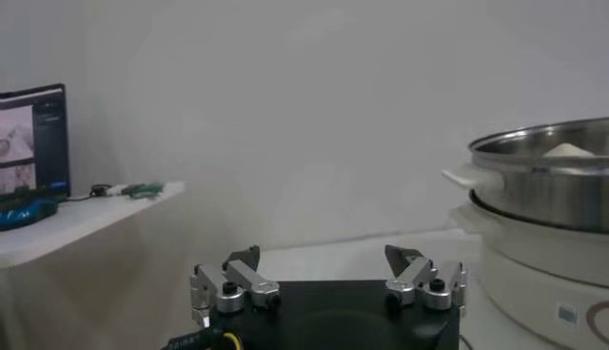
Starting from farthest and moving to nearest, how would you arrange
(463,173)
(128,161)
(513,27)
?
(128,161) > (513,27) > (463,173)

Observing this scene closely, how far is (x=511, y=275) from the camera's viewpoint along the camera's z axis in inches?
14.77

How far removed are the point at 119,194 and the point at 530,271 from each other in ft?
2.168

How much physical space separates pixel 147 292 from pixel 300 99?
2.156 ft

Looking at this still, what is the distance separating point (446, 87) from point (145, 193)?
61.9cm

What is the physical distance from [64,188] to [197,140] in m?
0.287

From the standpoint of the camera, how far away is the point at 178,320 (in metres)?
0.846

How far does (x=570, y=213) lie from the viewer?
0.298 meters

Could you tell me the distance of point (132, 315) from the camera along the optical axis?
860 millimetres

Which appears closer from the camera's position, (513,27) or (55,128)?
(513,27)

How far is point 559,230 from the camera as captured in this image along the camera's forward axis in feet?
1.002

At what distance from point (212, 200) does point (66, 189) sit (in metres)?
0.298

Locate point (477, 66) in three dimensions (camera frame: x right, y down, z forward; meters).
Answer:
(0.346, -0.228, 0.633)

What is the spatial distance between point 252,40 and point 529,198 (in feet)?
1.955

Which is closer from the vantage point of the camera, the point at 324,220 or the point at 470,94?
the point at 470,94

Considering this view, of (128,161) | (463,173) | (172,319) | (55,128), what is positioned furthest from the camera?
(172,319)

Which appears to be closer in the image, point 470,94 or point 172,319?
point 470,94

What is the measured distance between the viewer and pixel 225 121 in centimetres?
72.5

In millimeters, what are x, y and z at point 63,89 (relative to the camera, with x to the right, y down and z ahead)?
(-529, -190, 669)

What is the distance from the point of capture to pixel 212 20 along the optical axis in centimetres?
68.4

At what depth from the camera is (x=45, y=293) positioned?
883 millimetres

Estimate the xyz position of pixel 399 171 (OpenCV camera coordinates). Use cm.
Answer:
(20.4, -1.4, 69.7)

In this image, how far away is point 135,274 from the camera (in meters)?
0.835
